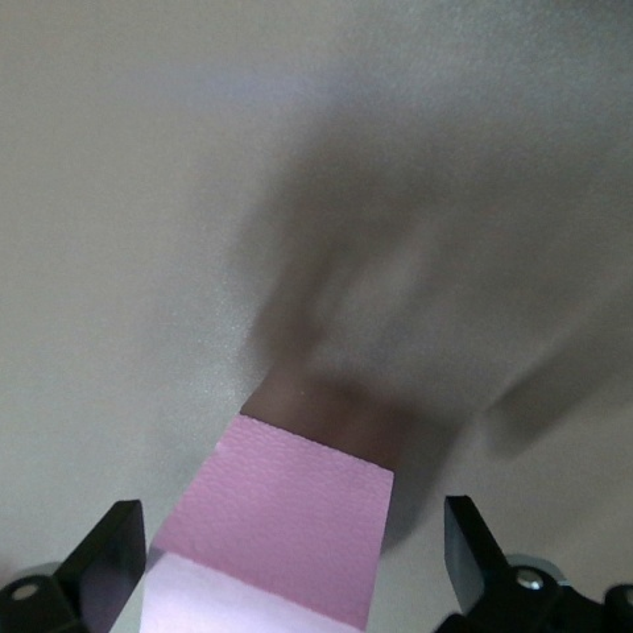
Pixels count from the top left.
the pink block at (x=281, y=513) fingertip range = 1.7cm
